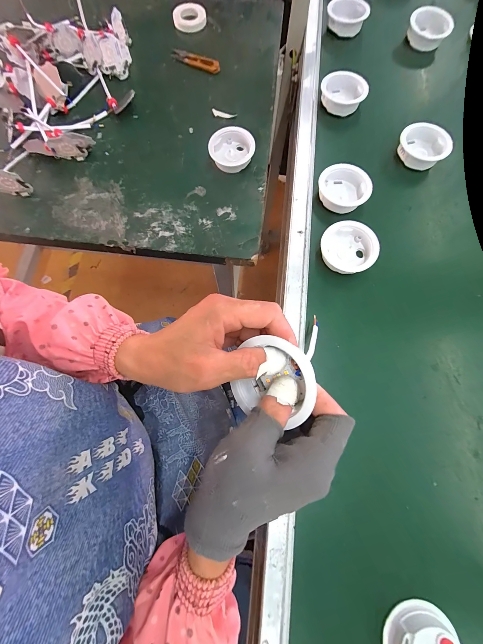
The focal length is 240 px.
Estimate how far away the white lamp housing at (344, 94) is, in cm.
39.8
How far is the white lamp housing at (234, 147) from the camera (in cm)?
39.7
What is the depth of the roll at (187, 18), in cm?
48.3
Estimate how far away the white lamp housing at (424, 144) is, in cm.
37.4
